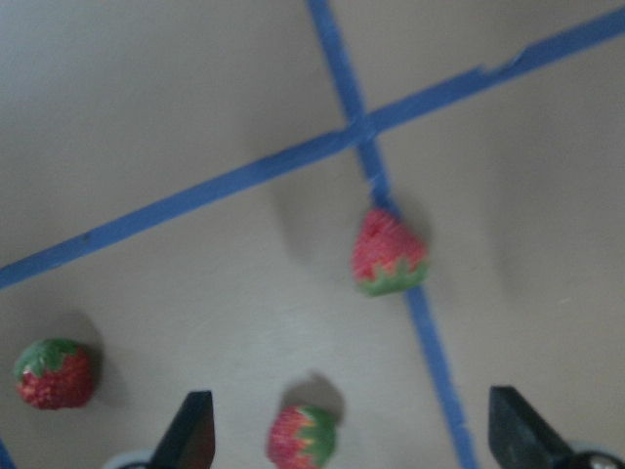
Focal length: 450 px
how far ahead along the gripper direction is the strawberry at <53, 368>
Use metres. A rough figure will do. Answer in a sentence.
I'd say 0.05 m.

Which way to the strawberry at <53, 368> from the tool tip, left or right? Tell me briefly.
Left, as far as I can tell.

